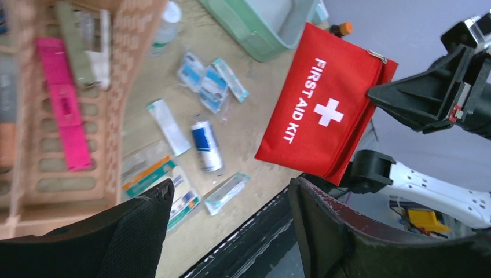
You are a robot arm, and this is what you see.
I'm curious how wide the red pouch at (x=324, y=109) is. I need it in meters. Roughly 0.12 m.
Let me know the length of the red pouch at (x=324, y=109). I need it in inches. 7 in or so.
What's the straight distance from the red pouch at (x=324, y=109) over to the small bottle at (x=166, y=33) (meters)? Roughly 0.23 m.
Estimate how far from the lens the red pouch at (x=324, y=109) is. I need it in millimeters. Its depth is about 315 mm.
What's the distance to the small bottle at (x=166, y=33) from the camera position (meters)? Roughly 0.32 m from the viewpoint.
